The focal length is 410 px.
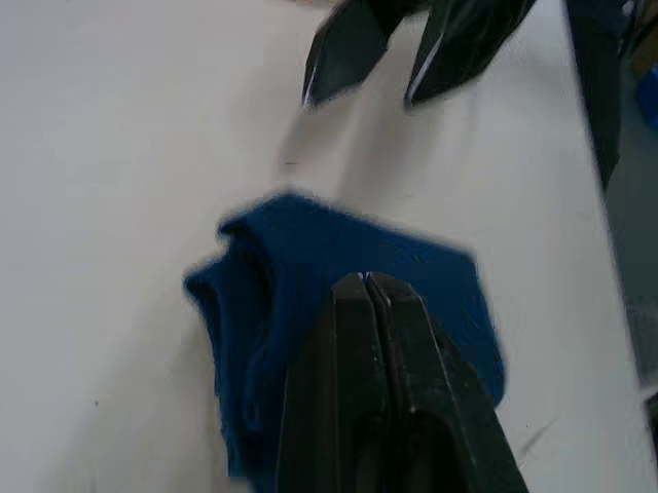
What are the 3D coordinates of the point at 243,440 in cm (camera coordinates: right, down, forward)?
(-1.8, 4.3, 8.8)

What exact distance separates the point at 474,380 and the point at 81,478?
0.10 m

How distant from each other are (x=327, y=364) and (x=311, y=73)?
0.12 meters

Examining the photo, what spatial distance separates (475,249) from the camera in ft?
0.57

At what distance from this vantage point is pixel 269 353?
0.09 m

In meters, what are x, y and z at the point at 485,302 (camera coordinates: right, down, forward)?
(0.057, 0.021, 0.146)

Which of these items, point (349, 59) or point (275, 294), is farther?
point (349, 59)

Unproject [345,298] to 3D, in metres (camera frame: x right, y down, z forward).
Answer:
(0.003, 0.010, 0.075)

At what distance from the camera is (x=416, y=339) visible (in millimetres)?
67

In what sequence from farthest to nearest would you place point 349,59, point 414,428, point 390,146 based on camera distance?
1. point 390,146
2. point 349,59
3. point 414,428

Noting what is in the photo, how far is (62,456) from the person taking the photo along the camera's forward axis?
0.352 feet

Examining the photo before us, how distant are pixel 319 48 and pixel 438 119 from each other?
100 mm

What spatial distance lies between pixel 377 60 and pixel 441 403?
156 mm

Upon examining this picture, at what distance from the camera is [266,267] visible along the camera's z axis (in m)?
0.11

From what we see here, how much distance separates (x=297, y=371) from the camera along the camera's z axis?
0.07m

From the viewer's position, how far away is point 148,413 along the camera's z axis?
0.381 ft

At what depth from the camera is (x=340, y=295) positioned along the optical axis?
76 millimetres

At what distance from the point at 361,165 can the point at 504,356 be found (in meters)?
0.10

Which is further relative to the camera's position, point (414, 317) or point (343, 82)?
point (343, 82)

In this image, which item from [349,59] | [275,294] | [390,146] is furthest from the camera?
[390,146]

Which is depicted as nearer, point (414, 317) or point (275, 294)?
point (414, 317)

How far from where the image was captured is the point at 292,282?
9.8 cm

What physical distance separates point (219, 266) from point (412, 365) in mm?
62
